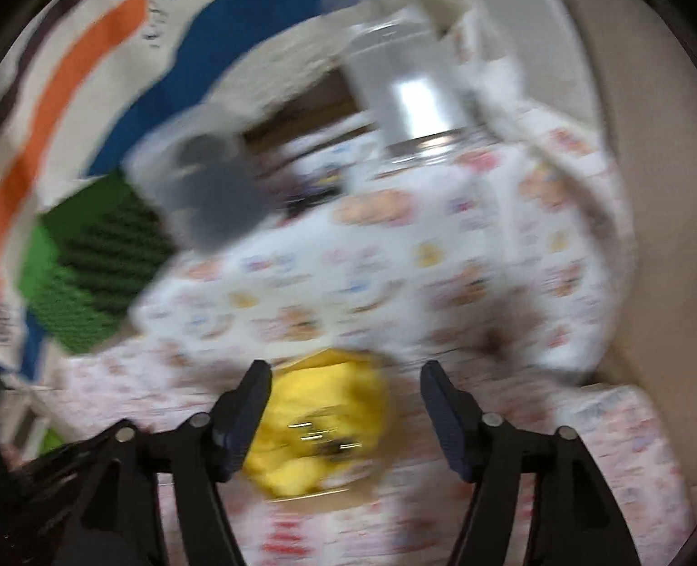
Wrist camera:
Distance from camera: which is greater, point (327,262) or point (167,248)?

Ranking point (327,262) and point (167,248) by depth, the farther comes out as point (167,248).

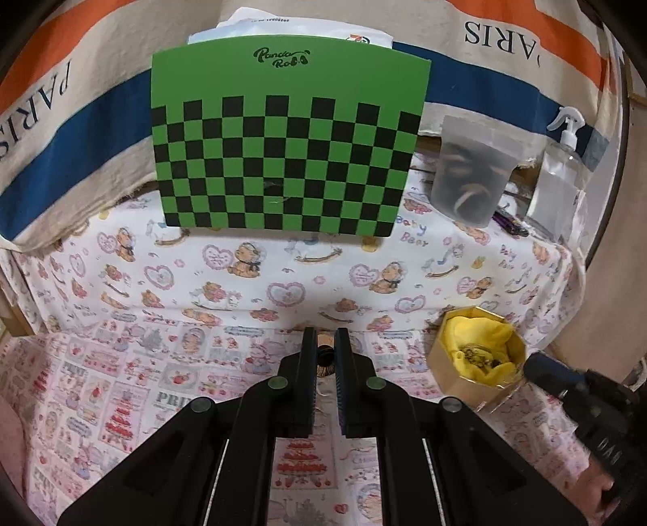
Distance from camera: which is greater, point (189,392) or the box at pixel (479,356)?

Ranking point (189,392) and the box at pixel (479,356) by depth, the farther comes out as the box at pixel (479,356).

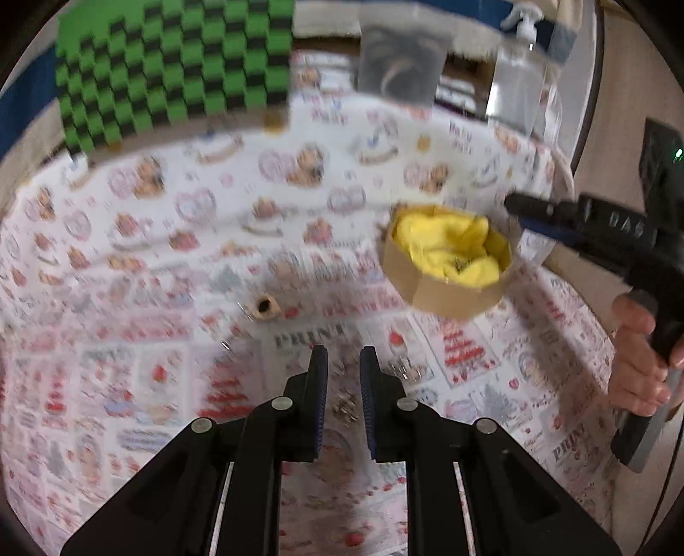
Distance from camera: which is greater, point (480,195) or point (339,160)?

Ranking point (480,195) and point (339,160) by depth, the farther comes out as point (480,195).

